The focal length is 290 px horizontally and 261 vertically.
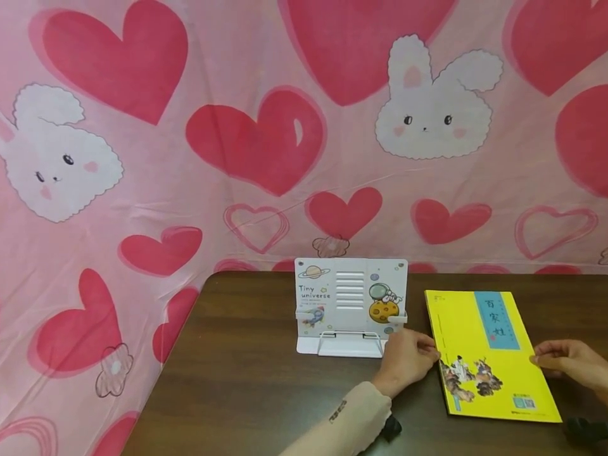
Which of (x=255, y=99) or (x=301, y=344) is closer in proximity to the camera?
(x=255, y=99)

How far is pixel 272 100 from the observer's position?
19.07 inches

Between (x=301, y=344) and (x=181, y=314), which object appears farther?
(x=181, y=314)

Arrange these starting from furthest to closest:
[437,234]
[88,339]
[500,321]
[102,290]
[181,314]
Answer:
[181,314] > [437,234] > [500,321] > [102,290] > [88,339]

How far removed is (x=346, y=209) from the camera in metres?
0.609

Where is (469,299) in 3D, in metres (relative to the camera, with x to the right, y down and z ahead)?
(0.333, 0.159, 0.582)

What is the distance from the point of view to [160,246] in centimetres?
59.0

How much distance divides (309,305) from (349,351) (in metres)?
0.125

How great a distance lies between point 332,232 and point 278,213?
5.05 inches

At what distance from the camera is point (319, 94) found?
1.507 ft

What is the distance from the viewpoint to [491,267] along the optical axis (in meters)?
0.688

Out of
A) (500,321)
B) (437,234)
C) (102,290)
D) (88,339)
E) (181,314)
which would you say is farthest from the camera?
(181,314)

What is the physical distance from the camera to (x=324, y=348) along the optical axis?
22.77 inches

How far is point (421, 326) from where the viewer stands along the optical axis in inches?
26.36

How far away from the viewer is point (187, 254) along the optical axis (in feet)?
2.081

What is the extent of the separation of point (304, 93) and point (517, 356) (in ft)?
2.013

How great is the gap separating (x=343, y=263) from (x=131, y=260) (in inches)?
15.68

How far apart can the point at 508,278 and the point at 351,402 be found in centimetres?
52.2

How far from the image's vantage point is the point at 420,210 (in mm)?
593

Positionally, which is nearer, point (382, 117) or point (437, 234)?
point (382, 117)

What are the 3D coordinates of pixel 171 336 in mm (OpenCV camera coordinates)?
(-290, 265, 656)

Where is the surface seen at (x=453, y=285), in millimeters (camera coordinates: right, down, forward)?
(355, 152, 685)

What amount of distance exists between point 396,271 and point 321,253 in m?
0.209
